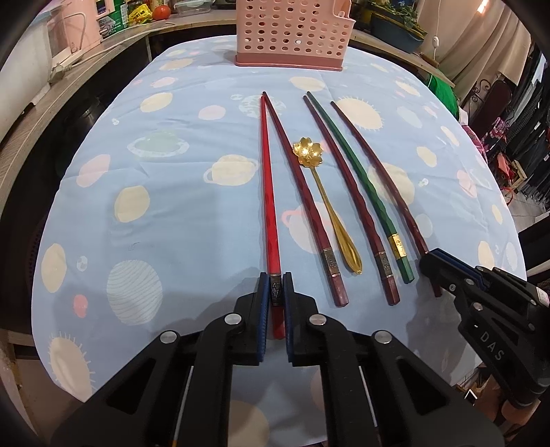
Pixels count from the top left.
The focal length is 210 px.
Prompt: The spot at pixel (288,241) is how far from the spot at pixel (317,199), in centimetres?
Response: 4.2

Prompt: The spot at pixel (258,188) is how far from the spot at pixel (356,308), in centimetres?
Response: 11.1

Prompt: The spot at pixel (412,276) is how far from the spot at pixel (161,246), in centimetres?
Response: 18.5

